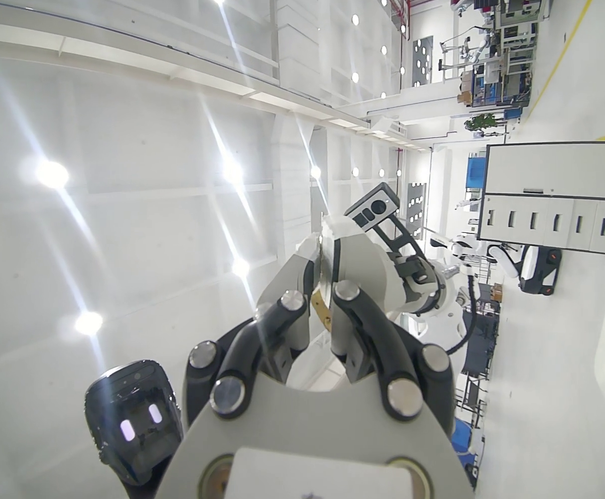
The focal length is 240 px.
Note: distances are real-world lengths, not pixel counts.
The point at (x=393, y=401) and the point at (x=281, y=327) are 3.9 cm apart.
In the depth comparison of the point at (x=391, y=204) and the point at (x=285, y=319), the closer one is the point at (x=285, y=319).
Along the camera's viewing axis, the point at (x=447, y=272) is 28.0 cm out.
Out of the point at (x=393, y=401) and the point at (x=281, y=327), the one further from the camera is the point at (x=281, y=327).
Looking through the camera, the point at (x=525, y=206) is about 149.2 cm away.
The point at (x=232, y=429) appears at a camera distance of 5.6 cm.
